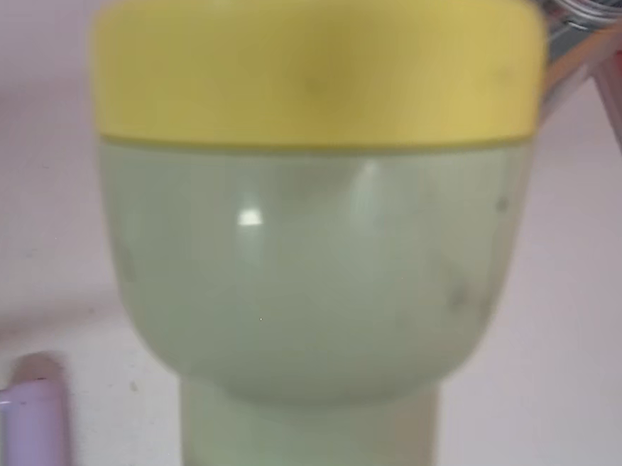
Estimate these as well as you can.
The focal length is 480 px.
Q1. the spot at pixel [12, 294] or the spot at pixel [145, 322] nearer to camera
Tell me briefly.
A1. The spot at pixel [145, 322], it seems.

Q2. Say the depth of the spot at pixel [579, 293]. Tell me briefly.
A2. Maybe 14.9 in.

Q3. Camera-to-spot at pixel [15, 353] range? Tell me briefly.
A3. The spot at pixel [15, 353] sits about 13.2 in away.

Q4. Checking: how far is the spot at pixel [579, 293] from the spot at pixel [15, 353]? Tell me briefly.
A4. Around 16.9 in.

Q5. Tell me the distance between the camera and the spot at pixel [542, 338]. Tell me briefly.
A5. About 14.4 in from the camera.

Q6. Work out how far the spot at pixel [6, 233] is from the camera's viewpoint. Tell me briefly.
A6. 14.2 in, roughly.

Q7. depth of the spot at pixel [595, 234]
Tell me briefly.
A7. Somewhere near 15.5 in.

